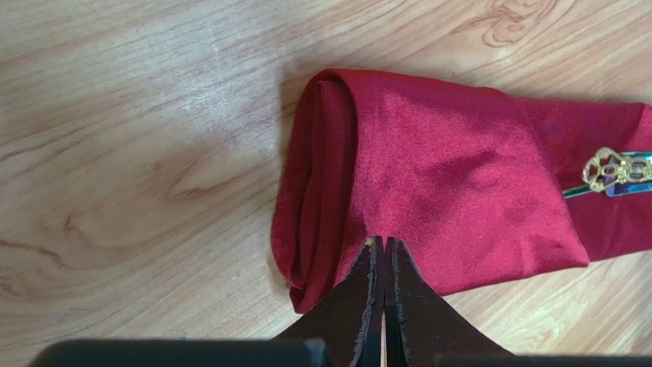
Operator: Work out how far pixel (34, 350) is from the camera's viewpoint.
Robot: Roughly 14.2 centimeters.
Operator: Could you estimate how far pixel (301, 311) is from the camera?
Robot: Close to 17.6 centimeters.
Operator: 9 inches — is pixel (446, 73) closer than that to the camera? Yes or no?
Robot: yes
